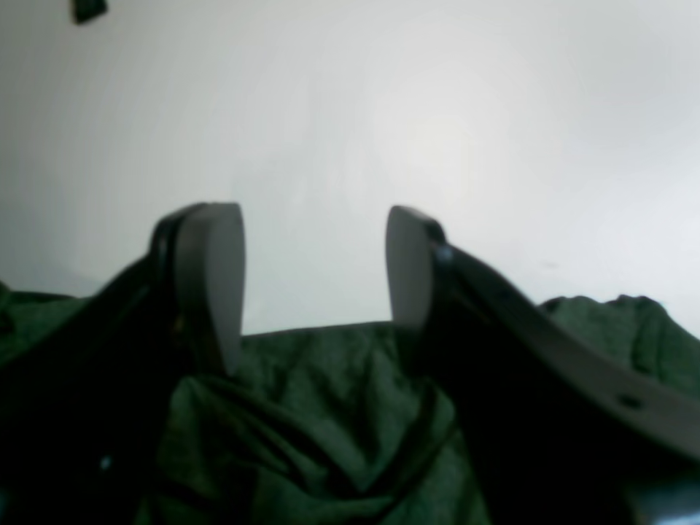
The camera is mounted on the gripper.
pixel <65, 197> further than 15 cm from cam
yes
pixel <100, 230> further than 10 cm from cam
yes
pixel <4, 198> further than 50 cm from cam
no
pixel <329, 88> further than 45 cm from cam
no
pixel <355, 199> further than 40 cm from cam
no
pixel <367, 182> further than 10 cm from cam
yes
